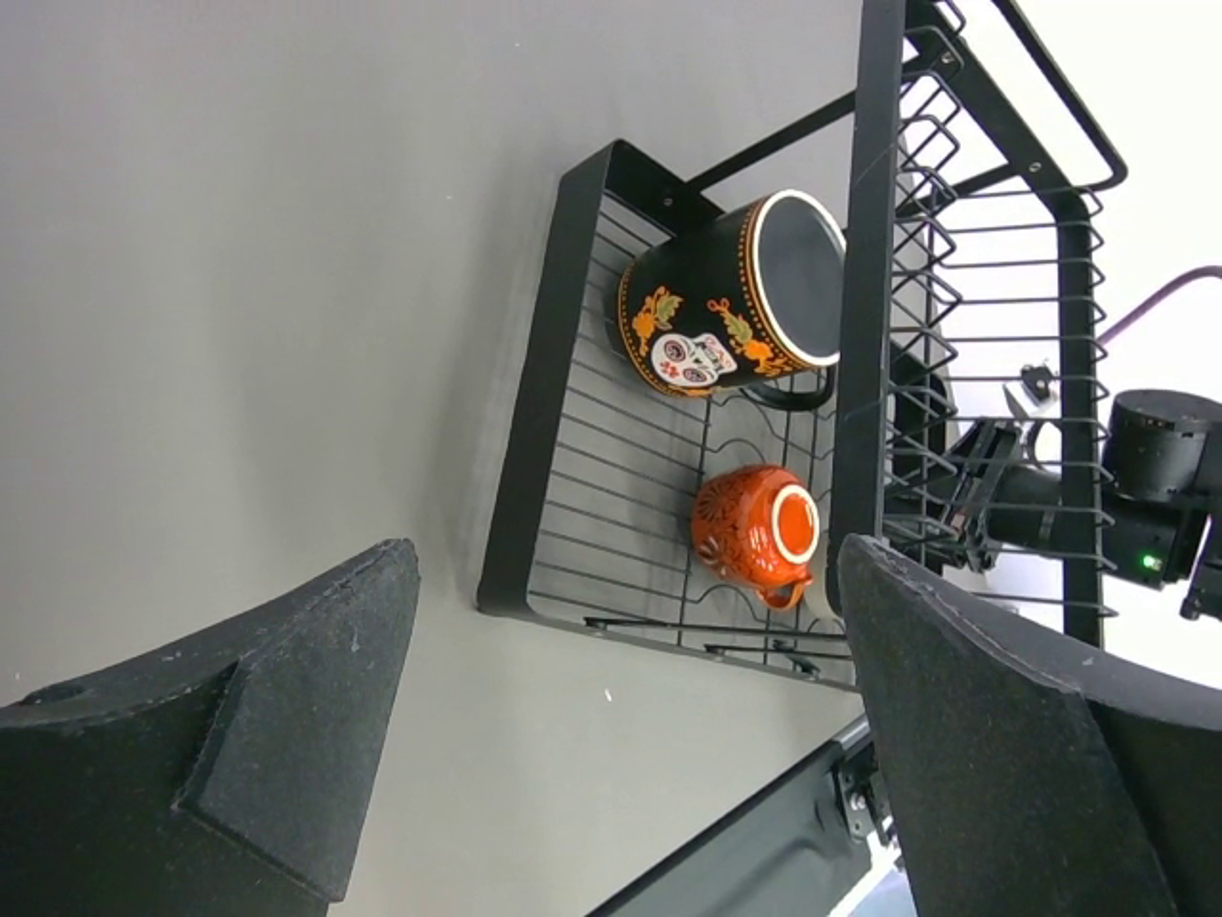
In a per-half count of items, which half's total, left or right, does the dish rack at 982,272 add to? right
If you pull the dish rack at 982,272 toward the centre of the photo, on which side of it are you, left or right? left
